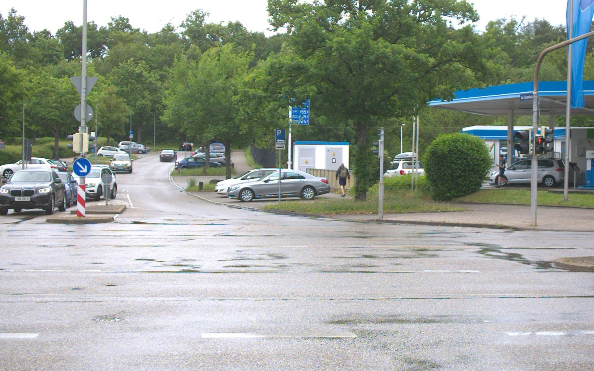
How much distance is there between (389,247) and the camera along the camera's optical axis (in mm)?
22717

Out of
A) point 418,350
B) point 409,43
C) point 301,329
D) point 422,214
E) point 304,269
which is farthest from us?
point 409,43

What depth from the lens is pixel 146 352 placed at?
9.47 meters

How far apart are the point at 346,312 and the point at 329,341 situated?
203 centimetres

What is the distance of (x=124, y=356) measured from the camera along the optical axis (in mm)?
9079

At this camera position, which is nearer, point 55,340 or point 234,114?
point 55,340

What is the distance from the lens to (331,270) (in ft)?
57.0

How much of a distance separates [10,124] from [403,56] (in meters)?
35.0

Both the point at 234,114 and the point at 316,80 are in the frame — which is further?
the point at 234,114

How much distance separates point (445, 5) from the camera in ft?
131

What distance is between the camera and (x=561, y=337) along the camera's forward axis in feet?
34.7

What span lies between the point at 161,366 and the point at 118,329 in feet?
6.91

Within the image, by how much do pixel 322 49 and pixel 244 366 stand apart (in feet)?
105

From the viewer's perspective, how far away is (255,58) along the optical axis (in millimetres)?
65688

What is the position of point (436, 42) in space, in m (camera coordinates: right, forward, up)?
(5.43, 40.67, 5.30)

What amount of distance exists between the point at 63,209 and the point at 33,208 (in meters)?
1.09

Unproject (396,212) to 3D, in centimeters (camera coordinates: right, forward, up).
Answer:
(376, 3922, -112)

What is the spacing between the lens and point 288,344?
9.78 meters

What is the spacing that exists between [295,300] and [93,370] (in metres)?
5.04

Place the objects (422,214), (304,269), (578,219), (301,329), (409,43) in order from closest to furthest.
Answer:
(301,329) < (304,269) < (578,219) < (422,214) < (409,43)

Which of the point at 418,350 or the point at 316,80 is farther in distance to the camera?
the point at 316,80

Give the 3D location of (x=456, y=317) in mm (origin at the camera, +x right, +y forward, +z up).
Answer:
(1772, 11668, -1483)

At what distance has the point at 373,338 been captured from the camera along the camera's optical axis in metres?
10.2
